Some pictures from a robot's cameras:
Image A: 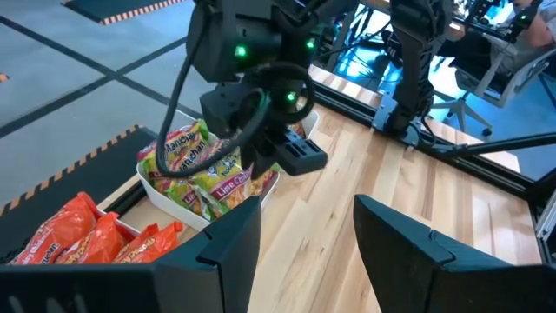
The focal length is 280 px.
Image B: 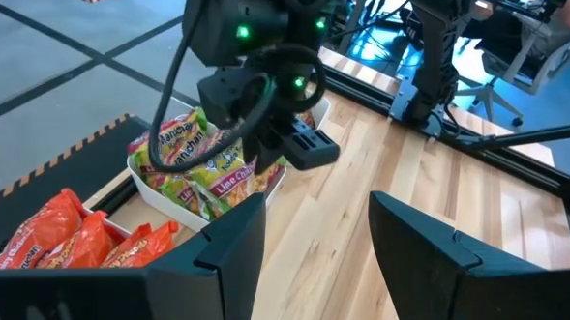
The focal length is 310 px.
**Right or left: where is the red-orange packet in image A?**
left

